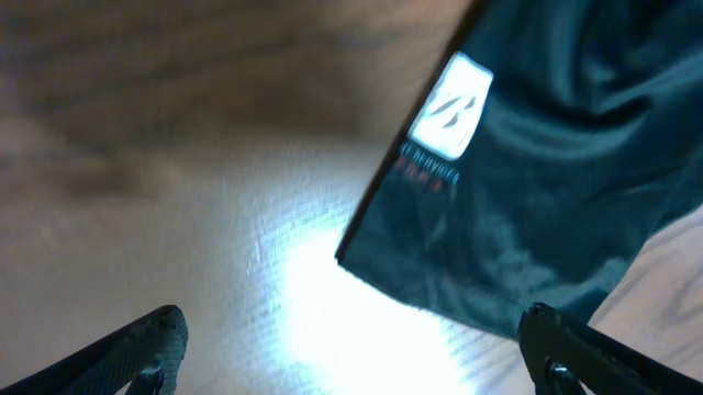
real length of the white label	4.2 cm
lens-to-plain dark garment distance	18.0 cm
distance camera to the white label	15.5 cm
